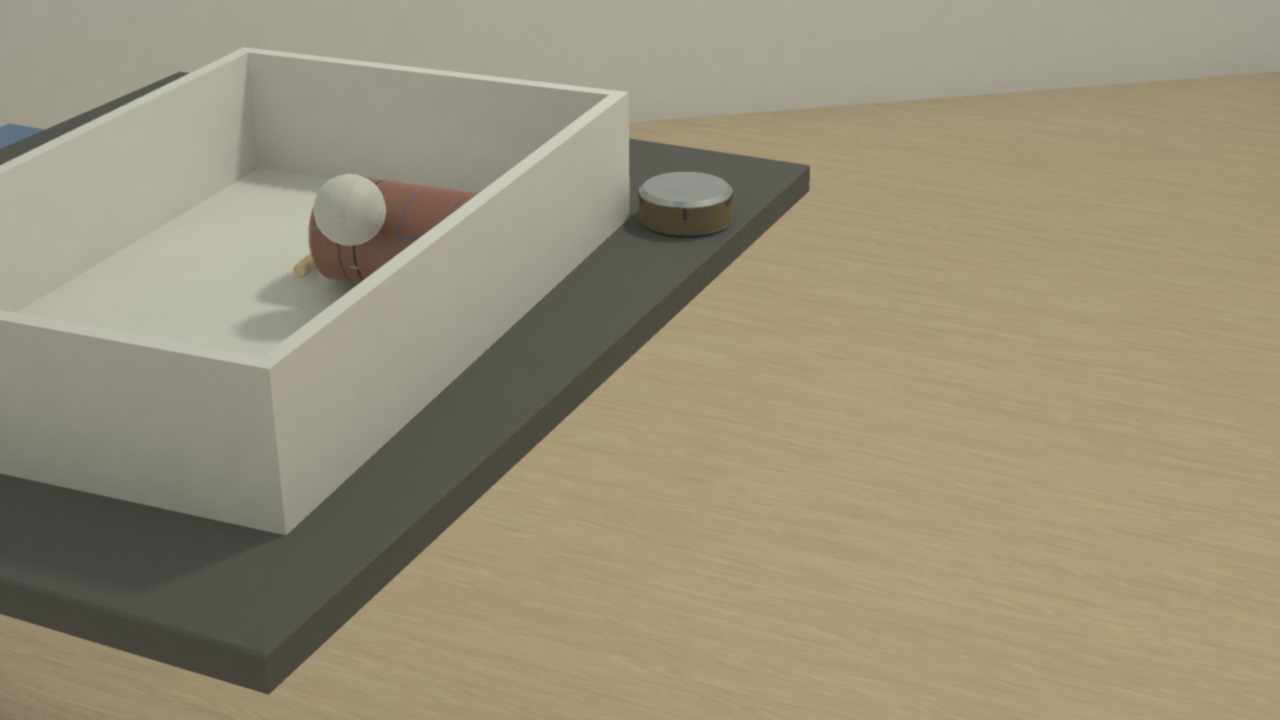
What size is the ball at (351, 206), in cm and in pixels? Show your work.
Actual size ≈ 5.6 cm
Edges: (324, 234), (374, 184)
Apparent size = √((374 - 324)² + (234 - 184)²) = 71 px
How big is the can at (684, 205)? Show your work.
Actual size ≈ 8.2 cm
Edges: (639, 205), (731, 205)
Apparent size = 731 - 639 = 92 px
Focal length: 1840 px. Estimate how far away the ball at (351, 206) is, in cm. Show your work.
Depth = focal length × actual size / apparent size = 1840 × 5.6 / 71 = 145.1 cm
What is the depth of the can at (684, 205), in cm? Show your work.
Depth = focal length × actual size / apparent size = 1840 × 8.2 / 92 = 164.0 cm
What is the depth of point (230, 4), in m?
4.234
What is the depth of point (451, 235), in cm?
134.9
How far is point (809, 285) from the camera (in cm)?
366.2
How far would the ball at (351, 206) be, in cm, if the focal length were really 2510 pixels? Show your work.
Depth = focal length × actual size / apparent size = 2510 × 5.6 / 71 = 198.0 cm
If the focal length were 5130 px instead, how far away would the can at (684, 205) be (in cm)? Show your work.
Depth = focal length × actual size / apparent size = 5130 × 8.2 / 92 = 457.2 cm
